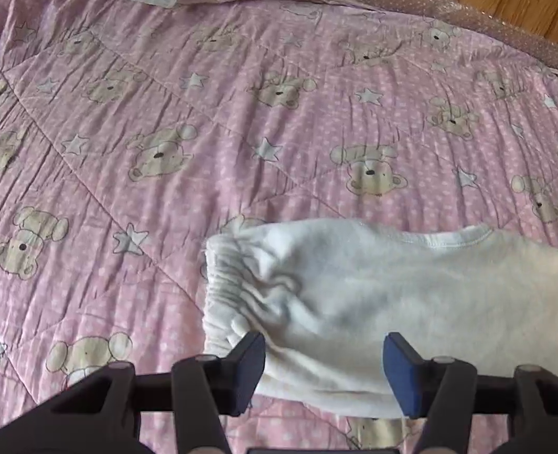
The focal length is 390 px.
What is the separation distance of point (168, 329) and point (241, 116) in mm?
193

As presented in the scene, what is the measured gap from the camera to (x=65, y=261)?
0.250 m

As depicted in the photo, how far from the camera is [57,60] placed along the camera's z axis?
38.6 cm

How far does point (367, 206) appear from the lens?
0.968ft

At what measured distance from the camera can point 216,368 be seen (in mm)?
101

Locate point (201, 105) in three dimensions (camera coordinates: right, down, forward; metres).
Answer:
(-0.074, -0.113, 0.348)

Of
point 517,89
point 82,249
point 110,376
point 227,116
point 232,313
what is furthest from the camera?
point 517,89

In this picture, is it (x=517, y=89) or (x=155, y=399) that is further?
(x=517, y=89)

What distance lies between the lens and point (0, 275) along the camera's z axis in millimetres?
238

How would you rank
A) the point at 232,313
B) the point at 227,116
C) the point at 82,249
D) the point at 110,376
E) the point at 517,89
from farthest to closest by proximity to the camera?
the point at 517,89 → the point at 227,116 → the point at 82,249 → the point at 232,313 → the point at 110,376

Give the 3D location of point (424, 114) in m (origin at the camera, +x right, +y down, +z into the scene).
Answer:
(0.143, -0.116, 0.367)

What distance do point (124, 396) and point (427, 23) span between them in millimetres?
552

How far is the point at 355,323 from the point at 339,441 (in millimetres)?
71

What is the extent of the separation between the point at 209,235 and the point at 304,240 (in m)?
0.072

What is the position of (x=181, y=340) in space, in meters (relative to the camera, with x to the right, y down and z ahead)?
(-0.060, 0.066, 0.224)

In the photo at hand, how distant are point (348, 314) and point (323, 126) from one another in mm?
181

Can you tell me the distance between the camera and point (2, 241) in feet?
0.835

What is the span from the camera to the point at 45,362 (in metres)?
0.208

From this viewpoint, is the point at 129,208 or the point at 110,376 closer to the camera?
the point at 110,376

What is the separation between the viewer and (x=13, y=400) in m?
0.191

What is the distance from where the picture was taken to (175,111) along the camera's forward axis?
341 mm

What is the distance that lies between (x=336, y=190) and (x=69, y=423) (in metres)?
0.262

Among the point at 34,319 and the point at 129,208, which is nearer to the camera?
the point at 34,319
